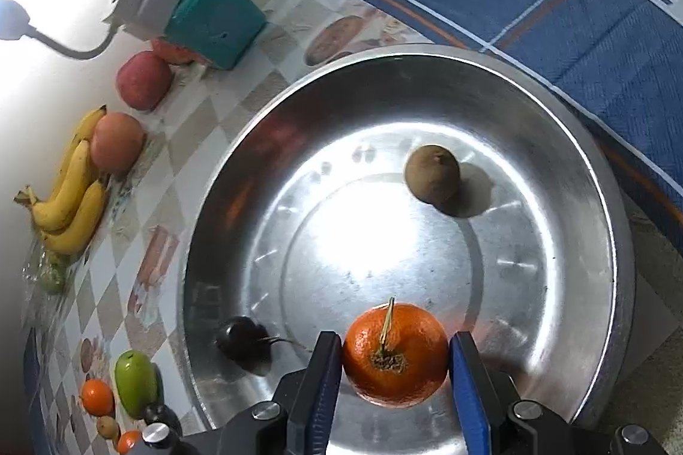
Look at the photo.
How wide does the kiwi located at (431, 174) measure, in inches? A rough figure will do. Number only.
1
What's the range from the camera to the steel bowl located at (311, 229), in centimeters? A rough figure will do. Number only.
21
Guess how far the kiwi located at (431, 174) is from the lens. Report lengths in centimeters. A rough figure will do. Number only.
16
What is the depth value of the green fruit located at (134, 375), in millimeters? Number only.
219
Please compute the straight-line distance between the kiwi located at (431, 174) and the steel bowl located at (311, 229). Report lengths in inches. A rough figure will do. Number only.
3
